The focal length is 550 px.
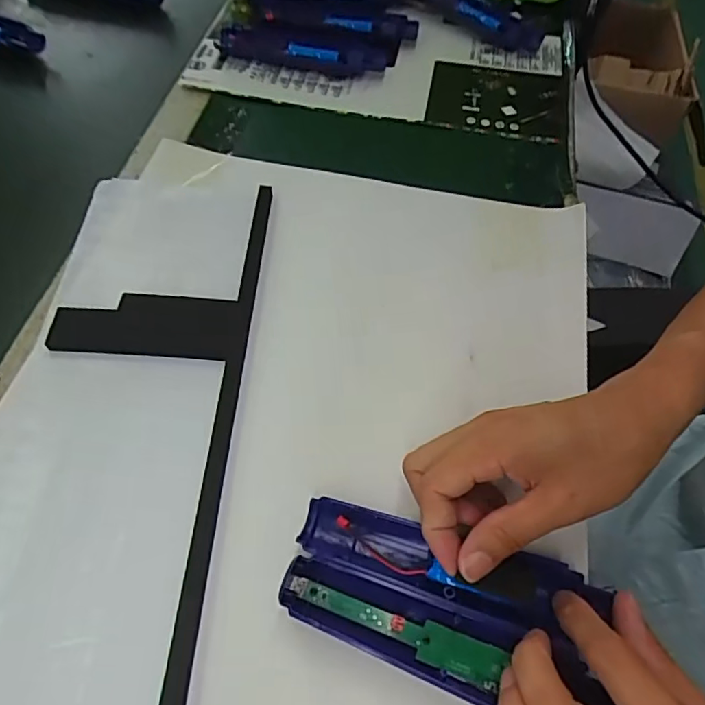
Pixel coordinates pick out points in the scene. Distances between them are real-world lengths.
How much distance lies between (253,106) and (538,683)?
50.2 cm

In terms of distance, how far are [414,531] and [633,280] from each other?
3.564ft

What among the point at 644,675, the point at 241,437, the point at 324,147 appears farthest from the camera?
the point at 324,147

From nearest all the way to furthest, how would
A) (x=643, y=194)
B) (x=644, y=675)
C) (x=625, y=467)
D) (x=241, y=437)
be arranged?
(x=644, y=675)
(x=625, y=467)
(x=241, y=437)
(x=643, y=194)

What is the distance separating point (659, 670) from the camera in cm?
25.3

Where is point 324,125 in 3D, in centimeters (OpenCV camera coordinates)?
(-2.7, -21.3, 51.5)

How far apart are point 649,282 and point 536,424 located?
1.080 m

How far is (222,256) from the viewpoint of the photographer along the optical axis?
40.7 cm

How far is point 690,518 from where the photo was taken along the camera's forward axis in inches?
14.47

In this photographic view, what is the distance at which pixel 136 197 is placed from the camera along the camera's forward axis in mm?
453

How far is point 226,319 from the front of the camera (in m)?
0.386

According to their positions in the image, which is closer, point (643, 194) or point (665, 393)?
point (665, 393)

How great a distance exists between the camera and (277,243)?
0.441m

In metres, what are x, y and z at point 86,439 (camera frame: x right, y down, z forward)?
(-0.165, 0.054, 0.340)

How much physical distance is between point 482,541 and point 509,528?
0.015 meters

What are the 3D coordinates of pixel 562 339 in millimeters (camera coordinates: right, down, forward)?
(155, -9, 405)

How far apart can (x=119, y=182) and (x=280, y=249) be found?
14.8cm

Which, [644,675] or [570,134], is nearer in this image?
[644,675]

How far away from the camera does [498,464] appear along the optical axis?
0.267 metres

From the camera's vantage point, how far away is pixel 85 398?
35.4 centimetres

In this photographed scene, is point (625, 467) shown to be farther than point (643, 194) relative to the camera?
No

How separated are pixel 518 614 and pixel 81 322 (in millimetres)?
326

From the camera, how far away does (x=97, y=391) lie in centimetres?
35.7
